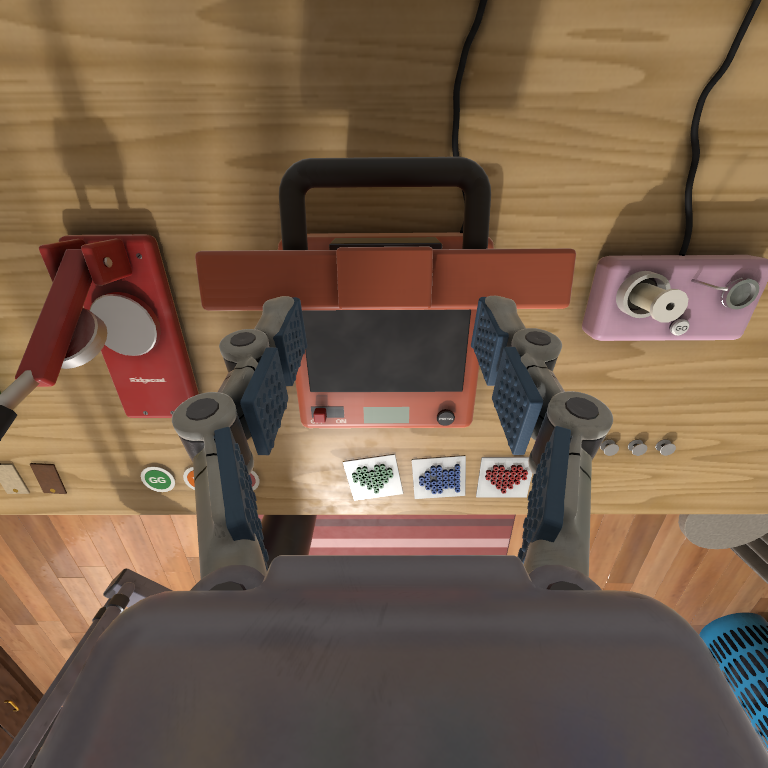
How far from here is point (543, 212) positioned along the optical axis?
398 millimetres

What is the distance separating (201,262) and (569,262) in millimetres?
182

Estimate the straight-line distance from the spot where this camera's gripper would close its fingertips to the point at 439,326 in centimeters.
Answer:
27.1

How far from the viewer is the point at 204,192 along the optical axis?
0.391m

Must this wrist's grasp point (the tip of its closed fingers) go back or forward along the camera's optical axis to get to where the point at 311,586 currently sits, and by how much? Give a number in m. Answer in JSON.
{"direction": "back", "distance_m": 0.087}

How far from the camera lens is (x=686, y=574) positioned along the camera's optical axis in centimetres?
187.9

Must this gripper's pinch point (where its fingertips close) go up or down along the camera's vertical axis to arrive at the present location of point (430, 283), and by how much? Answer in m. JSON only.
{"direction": "up", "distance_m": 0.030}

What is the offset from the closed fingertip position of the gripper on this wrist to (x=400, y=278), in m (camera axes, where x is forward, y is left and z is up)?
(0.032, -0.005, 0.032)

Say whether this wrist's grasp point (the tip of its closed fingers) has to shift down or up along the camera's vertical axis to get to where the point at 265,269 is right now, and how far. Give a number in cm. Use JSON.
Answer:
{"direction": "up", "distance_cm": 4.1}

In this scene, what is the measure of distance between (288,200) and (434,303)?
9.4 centimetres

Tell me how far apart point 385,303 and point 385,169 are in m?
0.074

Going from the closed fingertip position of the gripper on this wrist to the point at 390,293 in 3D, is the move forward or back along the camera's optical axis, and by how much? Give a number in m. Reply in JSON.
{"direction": "forward", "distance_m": 0.034}

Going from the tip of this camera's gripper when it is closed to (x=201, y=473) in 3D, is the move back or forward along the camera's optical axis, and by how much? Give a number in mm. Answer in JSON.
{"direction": "back", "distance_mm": 53}

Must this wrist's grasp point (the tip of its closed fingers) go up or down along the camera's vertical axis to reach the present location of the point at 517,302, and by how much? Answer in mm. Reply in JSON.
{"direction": "up", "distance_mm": 25}

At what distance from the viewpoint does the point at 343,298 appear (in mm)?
174

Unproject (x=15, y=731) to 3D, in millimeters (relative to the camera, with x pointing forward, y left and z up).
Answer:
(2269, 2240, -2113)

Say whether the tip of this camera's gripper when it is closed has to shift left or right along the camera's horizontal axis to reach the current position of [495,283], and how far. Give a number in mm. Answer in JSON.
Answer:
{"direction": "right", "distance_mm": 54}

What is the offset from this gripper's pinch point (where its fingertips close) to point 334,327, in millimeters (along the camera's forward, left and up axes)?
(262, 55, 45)

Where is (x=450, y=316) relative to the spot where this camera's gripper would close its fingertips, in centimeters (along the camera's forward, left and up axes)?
(25.5, -6.8, 5.5)

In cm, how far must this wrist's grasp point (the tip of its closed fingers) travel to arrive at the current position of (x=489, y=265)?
8.0
